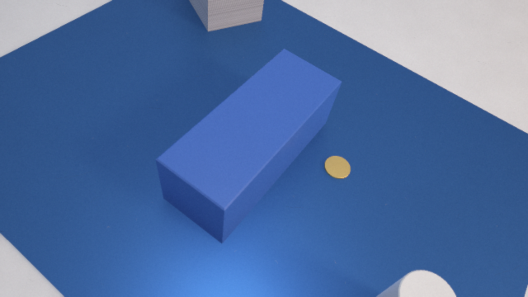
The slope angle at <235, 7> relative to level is 90°.
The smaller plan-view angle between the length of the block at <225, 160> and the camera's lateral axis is 54°.
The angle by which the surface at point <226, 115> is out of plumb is 90°.
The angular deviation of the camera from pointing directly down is 36°.
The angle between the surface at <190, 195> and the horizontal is 90°.
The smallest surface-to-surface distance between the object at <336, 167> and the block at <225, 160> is 2.3 cm.
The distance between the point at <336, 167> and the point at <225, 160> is 12.3 cm.
